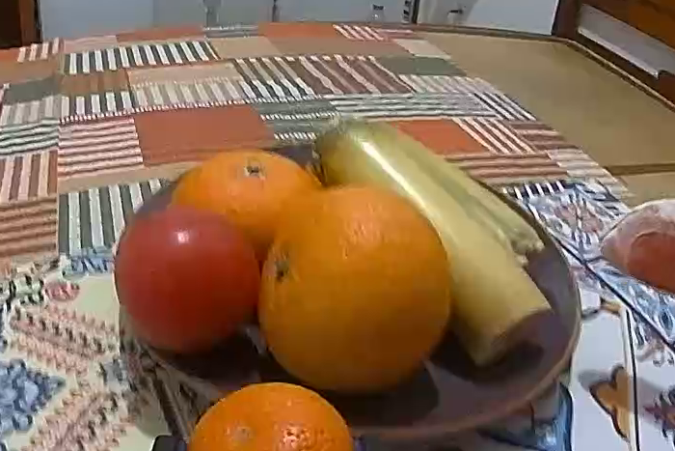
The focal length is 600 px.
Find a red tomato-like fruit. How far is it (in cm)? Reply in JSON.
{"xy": [188, 274], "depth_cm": 18.1}
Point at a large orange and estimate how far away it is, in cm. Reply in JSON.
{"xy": [355, 274], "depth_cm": 16.8}
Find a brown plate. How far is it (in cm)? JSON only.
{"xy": [451, 396], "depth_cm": 20.2}
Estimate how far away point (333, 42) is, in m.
1.180
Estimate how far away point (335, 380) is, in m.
0.180
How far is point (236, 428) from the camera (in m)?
0.110
